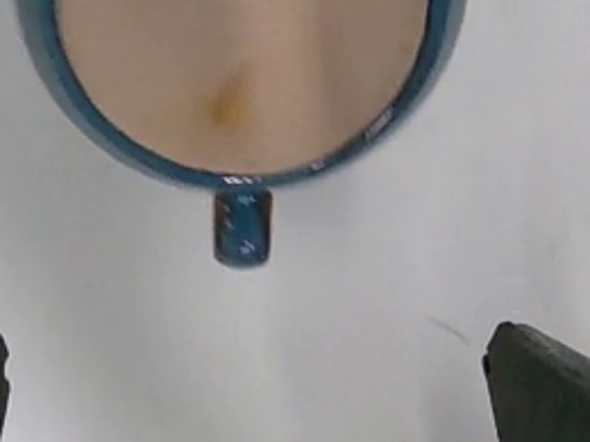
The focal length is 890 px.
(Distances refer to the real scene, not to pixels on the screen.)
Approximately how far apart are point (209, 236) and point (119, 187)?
0.028 m

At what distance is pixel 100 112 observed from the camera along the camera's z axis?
149 millimetres

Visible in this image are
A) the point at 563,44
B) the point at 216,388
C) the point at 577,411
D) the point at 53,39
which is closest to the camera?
the point at 577,411

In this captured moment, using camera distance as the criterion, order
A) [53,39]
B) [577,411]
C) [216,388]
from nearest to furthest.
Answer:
1. [577,411]
2. [53,39]
3. [216,388]

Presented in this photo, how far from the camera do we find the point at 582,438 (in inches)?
4.23

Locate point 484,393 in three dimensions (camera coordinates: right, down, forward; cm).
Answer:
(5.7, 5.2, 27.1)

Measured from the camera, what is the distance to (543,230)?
0.803 ft

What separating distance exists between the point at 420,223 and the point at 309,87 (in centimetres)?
10.0

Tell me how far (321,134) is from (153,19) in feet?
0.112

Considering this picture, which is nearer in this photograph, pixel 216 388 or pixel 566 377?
pixel 566 377

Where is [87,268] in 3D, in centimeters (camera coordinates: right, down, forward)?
(-5.7, 1.3, 24.1)

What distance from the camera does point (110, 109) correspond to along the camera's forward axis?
14.8cm

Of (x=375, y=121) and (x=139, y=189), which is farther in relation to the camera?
(x=139, y=189)

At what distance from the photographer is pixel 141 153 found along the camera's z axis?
15.4cm

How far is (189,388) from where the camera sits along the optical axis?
0.262 m

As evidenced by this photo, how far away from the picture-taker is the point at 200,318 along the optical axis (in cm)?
25.1

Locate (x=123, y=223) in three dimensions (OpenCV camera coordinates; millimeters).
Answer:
(-46, 1, 235)

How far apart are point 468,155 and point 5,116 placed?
0.388 ft

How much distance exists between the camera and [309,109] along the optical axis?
151mm

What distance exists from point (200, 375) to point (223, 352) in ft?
0.035

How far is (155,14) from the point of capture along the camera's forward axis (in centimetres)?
14.2

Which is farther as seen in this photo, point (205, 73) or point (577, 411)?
point (205, 73)
